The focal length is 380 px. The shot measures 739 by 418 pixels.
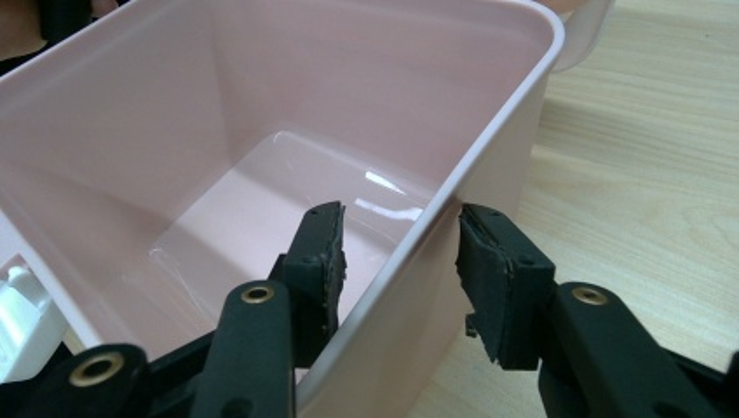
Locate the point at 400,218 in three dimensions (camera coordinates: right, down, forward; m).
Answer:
(0.020, 0.006, 0.240)

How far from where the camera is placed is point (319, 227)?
86 mm

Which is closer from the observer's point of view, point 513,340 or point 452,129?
point 513,340

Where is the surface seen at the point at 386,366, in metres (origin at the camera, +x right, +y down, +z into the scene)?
(0.004, 0.038, 0.091)

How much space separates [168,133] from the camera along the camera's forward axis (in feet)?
0.81

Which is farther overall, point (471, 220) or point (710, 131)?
point (710, 131)

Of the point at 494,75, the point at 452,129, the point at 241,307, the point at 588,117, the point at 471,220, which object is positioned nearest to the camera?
the point at 241,307

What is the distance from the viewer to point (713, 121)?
23.7 centimetres

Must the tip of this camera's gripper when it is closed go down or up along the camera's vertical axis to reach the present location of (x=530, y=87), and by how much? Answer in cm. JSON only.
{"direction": "up", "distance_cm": 3.6}

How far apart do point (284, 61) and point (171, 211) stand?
0.435 ft

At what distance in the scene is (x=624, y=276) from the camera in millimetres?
193

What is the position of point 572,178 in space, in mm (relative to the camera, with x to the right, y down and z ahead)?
(126, -18, 233)

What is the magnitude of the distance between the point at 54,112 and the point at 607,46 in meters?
0.38

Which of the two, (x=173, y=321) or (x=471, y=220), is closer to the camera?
(x=471, y=220)

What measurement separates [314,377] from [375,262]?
0.16 meters

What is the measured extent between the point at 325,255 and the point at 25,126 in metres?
0.20

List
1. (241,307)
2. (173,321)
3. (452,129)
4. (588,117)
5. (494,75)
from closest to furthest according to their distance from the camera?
(241,307)
(494,75)
(452,129)
(173,321)
(588,117)

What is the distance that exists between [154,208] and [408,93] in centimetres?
18.8

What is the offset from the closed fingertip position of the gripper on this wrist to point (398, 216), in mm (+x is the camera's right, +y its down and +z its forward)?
(10, -1, 128)

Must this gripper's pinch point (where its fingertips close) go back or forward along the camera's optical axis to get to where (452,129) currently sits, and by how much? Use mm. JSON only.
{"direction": "forward", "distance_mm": 88}

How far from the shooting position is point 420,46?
17.5 cm

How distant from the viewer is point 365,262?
0.23 metres

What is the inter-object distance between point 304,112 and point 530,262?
0.24 m

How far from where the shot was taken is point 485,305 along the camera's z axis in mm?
80

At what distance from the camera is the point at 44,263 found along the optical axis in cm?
9.1

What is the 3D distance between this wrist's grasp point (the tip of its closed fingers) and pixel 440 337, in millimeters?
67

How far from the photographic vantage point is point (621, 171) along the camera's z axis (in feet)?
0.75
